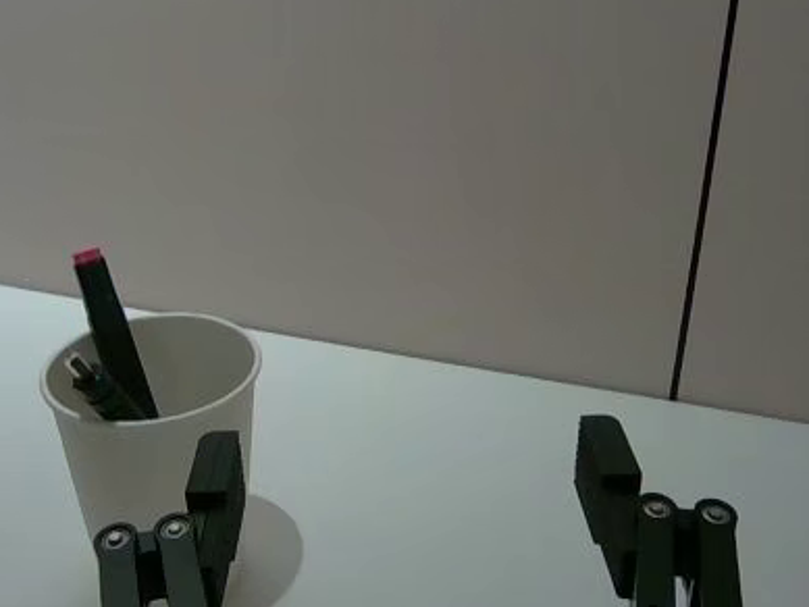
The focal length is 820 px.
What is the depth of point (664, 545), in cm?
13.9
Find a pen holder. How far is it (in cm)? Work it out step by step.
Pixel: (129, 468)
Opposite edges: (62, 449), (254, 386)
Apparent size = sqrt((254 - 62)**2 + (449 - 386)**2) = 202 px
Real size ~ 7.7 cm
Depth = focal length * real size / apparent size = 820 * 7.7 / 202 = 31.3 cm
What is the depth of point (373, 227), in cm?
56.4
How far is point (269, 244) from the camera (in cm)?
59.1
